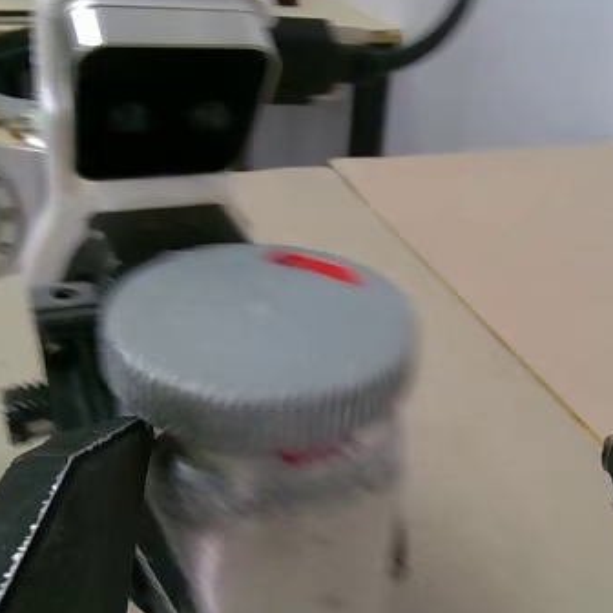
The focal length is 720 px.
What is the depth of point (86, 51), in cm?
13.4
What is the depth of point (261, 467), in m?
0.100
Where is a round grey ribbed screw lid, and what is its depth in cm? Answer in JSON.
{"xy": [241, 347], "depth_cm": 10.3}
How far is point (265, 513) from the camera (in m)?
0.104
